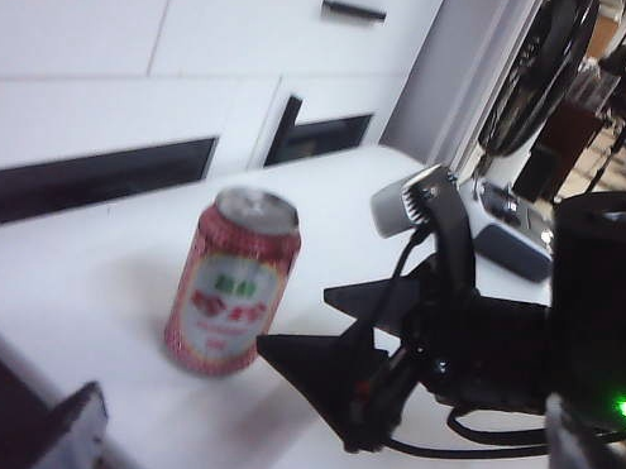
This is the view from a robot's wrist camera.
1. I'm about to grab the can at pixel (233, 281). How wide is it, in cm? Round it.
Just about 6 cm.
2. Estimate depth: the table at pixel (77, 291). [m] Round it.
About 0.39 m.
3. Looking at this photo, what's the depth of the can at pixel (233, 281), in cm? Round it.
34 cm.
